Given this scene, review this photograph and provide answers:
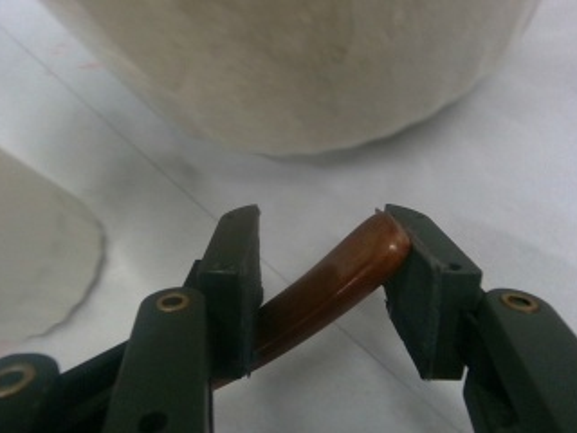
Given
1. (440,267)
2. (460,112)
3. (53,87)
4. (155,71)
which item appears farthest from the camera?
(53,87)

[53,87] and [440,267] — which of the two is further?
[53,87]

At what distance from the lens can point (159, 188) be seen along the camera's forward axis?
0.559 ft

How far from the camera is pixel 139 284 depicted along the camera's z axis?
153 mm

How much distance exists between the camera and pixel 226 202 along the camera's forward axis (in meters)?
0.158

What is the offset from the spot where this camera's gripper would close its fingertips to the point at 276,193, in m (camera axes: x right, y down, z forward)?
(-0.013, -0.015, 0.041)

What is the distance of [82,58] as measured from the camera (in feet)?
0.738

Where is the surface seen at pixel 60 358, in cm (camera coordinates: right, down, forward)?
(-8.8, 5.4, 14.9)

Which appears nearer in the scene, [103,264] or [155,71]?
[155,71]

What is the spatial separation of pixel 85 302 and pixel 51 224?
38mm

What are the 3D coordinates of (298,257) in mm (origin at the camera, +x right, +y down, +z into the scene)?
(4, 14, 141)

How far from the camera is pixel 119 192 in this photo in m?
0.176

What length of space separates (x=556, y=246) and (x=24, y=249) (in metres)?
0.166

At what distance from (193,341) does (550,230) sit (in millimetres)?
116

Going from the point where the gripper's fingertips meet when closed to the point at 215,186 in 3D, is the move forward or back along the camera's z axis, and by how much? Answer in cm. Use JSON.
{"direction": "forward", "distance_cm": 5.0}

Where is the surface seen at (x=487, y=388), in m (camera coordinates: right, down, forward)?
(0.033, 0.029, 0.066)

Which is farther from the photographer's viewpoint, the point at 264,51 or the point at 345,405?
the point at 345,405

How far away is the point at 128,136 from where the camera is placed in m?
0.189

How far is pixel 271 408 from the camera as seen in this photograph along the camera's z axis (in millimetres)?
123

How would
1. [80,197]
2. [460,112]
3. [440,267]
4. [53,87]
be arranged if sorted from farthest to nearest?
[53,87], [80,197], [460,112], [440,267]

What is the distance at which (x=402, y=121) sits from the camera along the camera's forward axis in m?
0.125

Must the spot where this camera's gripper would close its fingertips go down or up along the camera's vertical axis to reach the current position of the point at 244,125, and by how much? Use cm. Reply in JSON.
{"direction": "up", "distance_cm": 3.4}

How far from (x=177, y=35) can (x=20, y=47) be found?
227mm

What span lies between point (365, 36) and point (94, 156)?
15.2 cm

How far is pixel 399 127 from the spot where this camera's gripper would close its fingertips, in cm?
4.8

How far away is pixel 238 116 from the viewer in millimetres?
113

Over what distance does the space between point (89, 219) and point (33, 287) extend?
0.038 metres
